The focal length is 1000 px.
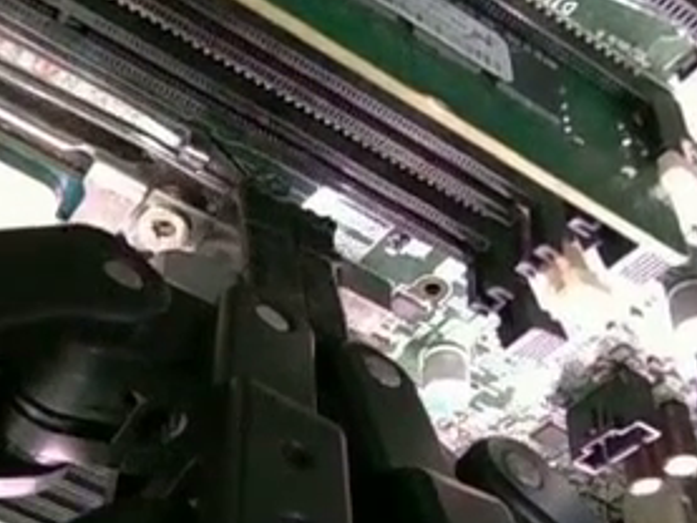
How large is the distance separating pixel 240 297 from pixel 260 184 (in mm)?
37

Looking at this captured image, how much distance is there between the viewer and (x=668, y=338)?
0.174 metres

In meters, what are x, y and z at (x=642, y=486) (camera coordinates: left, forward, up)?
(-0.051, 0.183, -0.040)

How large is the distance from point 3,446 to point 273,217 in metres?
0.054

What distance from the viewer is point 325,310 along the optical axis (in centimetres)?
13.0

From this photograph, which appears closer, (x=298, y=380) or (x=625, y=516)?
(x=298, y=380)

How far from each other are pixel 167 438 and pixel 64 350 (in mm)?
14

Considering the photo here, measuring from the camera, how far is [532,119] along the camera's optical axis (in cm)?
11.6

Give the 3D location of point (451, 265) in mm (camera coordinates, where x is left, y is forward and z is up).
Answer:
(-16, 166, -1)

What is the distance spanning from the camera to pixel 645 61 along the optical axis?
5.47 inches

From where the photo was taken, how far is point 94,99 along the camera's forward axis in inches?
5.65

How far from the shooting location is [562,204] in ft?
0.474

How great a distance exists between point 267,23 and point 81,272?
4.5cm

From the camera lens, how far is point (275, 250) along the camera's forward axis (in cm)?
13.6

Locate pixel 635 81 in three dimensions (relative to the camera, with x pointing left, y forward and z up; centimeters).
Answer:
(-3.7, 13.8, 2.3)

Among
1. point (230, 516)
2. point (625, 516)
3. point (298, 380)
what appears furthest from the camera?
point (625, 516)

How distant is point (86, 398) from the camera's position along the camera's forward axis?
10.6 centimetres

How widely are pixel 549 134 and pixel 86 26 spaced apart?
6.3 centimetres

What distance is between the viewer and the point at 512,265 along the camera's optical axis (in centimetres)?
14.9

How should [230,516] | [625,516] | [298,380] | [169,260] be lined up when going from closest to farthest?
[230,516] → [298,380] → [169,260] → [625,516]

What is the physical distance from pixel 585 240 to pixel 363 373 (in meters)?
0.042

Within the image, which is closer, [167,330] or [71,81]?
[167,330]
